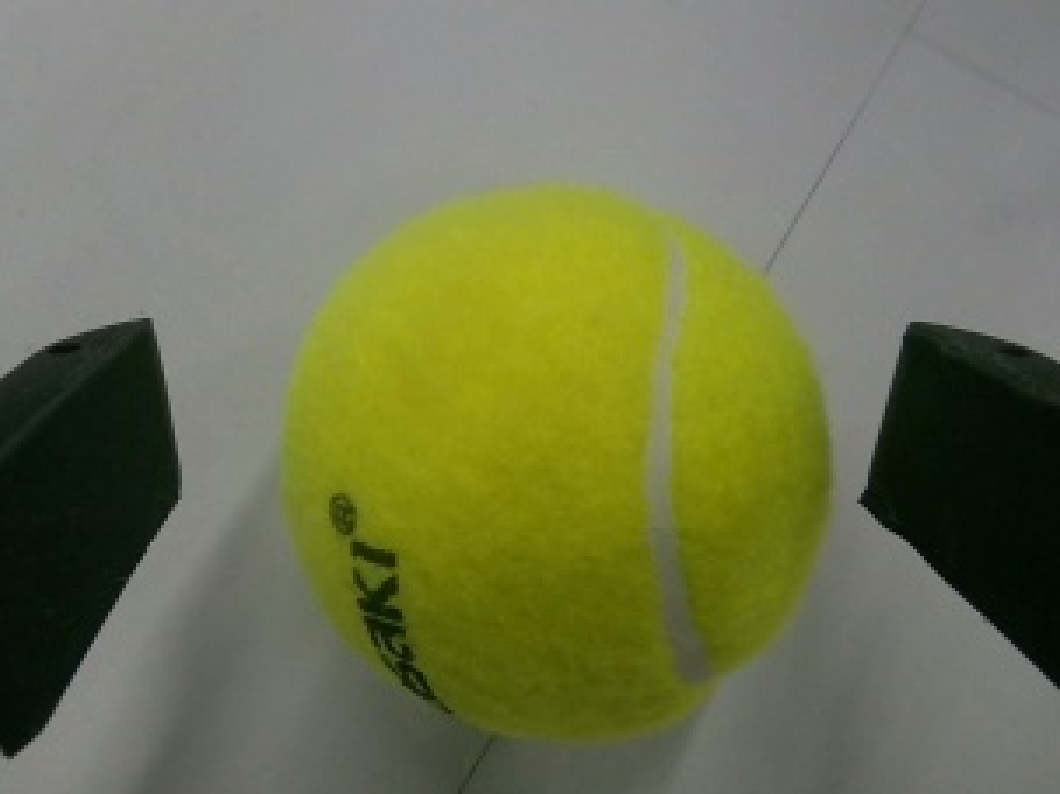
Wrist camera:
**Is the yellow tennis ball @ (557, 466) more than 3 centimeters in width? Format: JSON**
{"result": true}

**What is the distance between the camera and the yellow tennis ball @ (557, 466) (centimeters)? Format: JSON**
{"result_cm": 6.4}

